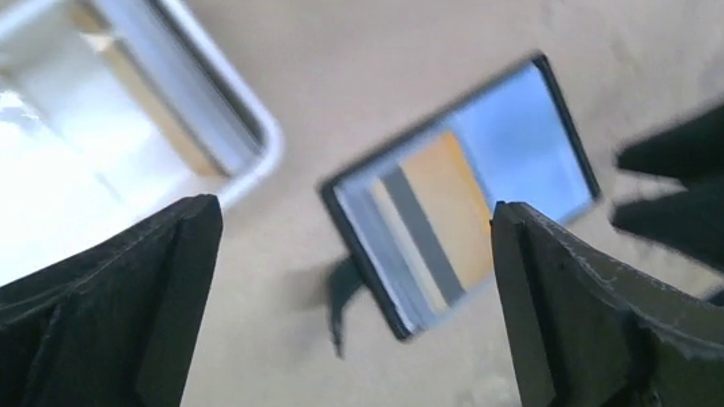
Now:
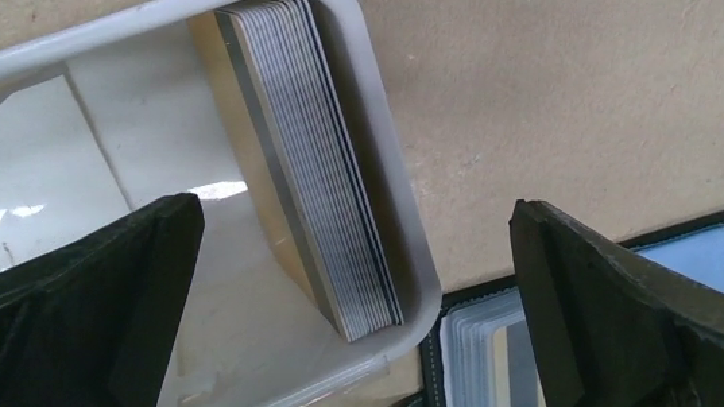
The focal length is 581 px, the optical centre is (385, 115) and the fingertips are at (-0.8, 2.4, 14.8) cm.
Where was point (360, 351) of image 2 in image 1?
[240, 176]
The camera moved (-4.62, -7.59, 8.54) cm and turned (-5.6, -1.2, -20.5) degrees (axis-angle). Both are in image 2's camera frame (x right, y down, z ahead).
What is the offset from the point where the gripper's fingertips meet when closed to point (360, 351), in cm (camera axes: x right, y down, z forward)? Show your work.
Same point in image 1: (240, 176)
Lens distortion: small
With the camera's turn undone = (240, 176) rotated by (5.6, 1.2, 20.5) degrees = (251, 68)
Disparity in y = 68 - 351 = -283 px
Pixels from centre = 68 - 115 = -47 px
Depth = (focal length * move down - pixels from centre * move ahead) / disparity = (581 * (-7.59) - (-47) * 8.54) / (-283) = (-4409.79 - (-401.38)) / (-283) = -4008.41 / (-283) = 14.2 cm
Right of the camera = (x - centre x) * depth / focal length = (360 - 385) * 14.2 / 581 = -0.6 cm
Down from the camera = (y - centre y) * depth / focal length = (351 - 115) * 14.2 / 581 = 5.8 cm
From the fingertips = (right, down, depth) - fingertips = (-0.6, 5.8, 14.2) - (-0.8, 2.4, 14.8) = (0.2, 3.4, -0.6) cm
Between the fingers? maybe
